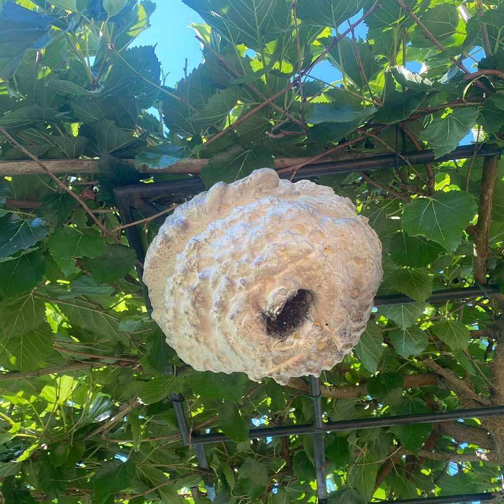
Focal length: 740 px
**Give me the depth of the green leaf at (440, 217). Report lengths in centimeters. Answer in JSON.**
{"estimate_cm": 96.0}

**Let me know how far beyond the surface at (211, 331) the surface at (192, 99) sits along the viewing direction. Report lengths in centimeters. Answer in JSON.**
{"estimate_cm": 18.2}

**Which is nearer to the camera, would you say: the surface at (106, 325) or the white nest shell? Answer in JSON.**
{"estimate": "white nest shell"}

**Work out how far the nest entrance hole at (290, 315) is from the green leaf at (440, 217). Report lengths in centimeters. Answer in JSON.**
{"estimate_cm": 28.3}

**How much farther than the nest entrance hole at (290, 315) is the surface at (482, 143) from the camera in centimeters? Answer in JSON.**
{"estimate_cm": 21.4}

**Report the point-to-point distance between the white nest shell at (263, 277) and the surface at (211, 331). Report lengths in centimeters. Answer in JSON.**
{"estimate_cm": 9.2}

